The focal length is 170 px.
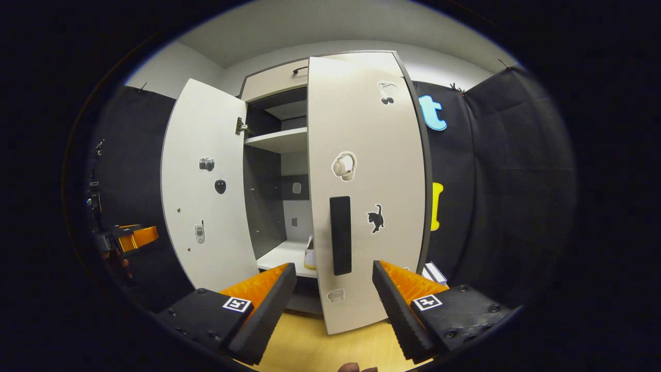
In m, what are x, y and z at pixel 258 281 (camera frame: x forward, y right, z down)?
(0.097, -0.055, 0.078)

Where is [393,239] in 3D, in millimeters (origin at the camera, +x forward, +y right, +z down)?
(327, 134, 123)

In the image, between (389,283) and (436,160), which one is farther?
(436,160)

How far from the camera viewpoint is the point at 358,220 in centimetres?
30.8

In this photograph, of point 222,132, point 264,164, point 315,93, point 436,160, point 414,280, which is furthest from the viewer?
point 436,160

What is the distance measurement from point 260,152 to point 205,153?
26.1 centimetres

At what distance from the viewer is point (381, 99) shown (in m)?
0.31

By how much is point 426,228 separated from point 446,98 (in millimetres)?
1060

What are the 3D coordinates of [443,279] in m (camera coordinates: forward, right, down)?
(0.400, 0.387, 0.352)

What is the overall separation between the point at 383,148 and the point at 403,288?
0.947 feet

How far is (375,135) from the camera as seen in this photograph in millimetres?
308

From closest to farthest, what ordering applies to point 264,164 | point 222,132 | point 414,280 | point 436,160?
point 414,280 < point 222,132 < point 264,164 < point 436,160

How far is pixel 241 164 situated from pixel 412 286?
0.48 metres

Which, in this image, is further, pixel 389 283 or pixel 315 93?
pixel 315 93

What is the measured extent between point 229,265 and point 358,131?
474mm

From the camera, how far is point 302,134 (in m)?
0.43

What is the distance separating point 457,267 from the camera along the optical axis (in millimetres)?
811

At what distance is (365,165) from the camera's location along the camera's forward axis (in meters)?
0.31

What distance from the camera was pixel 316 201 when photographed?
0.945 feet

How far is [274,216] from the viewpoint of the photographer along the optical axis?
0.63 meters

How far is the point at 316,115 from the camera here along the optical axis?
28.1 cm

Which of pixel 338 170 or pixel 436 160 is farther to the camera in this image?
pixel 436 160

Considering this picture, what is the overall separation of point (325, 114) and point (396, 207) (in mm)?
255
